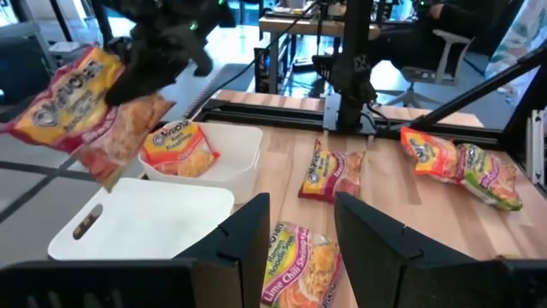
[request] So which is further, the point at [24, 97] or the point at [197, 38]?
[reply] the point at [24, 97]
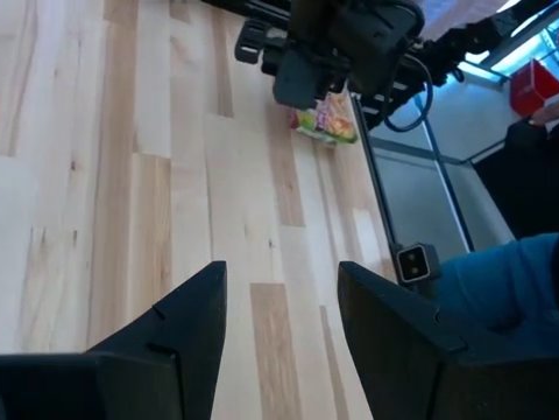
[request] So which is further, the point at [210, 81] or the point at [141, 300]?
[reply] the point at [210, 81]
